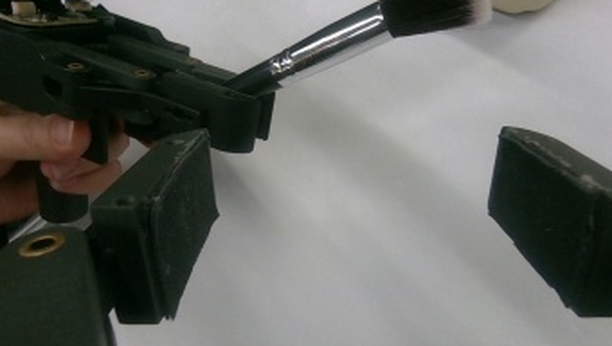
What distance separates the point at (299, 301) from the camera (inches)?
Estimated at 7.7 in.
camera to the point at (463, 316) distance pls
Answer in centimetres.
16.8 cm, roughly.
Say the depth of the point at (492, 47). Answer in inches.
9.0 in from the camera.
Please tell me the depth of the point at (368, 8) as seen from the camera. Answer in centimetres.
Estimated at 12.6 cm.
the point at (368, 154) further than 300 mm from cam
no
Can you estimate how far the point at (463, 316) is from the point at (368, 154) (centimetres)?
~9.7 cm
